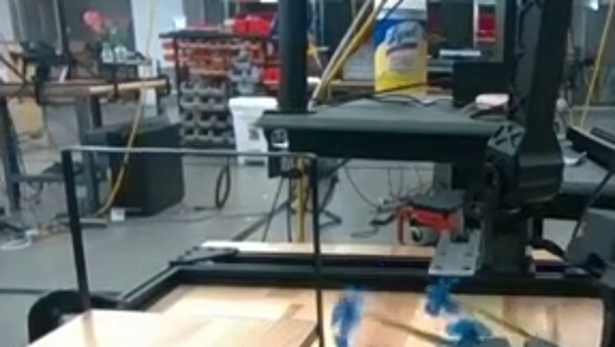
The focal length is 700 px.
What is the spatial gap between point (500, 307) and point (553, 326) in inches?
3.12

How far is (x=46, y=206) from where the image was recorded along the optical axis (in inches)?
182.75

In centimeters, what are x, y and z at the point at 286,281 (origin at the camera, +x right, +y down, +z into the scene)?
(-2.6, 14.7, 95.4)

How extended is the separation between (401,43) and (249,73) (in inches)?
120.38

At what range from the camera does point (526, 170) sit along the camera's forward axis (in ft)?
2.23

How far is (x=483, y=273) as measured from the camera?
33.73 inches

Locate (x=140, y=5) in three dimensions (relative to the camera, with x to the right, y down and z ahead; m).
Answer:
(-1.080, -1.118, 5.171)

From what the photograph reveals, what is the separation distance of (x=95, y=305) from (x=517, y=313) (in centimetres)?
46.4

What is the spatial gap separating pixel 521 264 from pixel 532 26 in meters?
0.34

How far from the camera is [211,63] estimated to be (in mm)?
4850

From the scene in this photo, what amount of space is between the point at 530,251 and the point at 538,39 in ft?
1.05

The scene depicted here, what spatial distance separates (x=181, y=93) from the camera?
4.93 metres

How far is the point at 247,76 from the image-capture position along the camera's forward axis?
4.83 m

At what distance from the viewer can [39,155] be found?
4714mm

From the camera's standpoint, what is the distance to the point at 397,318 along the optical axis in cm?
79.0

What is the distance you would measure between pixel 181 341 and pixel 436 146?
0.68m

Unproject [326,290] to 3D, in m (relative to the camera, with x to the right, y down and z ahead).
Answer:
(0.027, 0.154, 0.923)

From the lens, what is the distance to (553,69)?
632 millimetres
